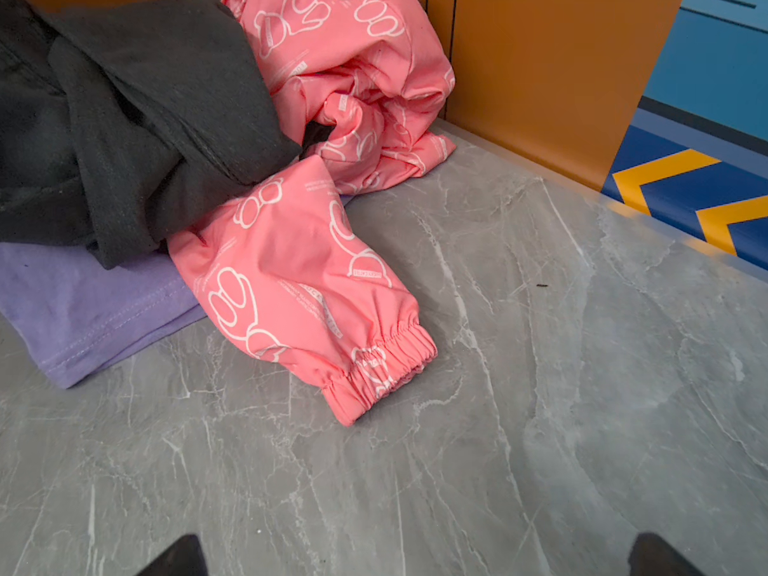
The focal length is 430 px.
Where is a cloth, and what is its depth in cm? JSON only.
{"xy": [294, 289], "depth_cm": 26.8}
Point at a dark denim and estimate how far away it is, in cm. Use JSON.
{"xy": [74, 128], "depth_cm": 25.8}
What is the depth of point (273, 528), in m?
0.242
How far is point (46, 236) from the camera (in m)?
0.257
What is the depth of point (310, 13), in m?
0.345
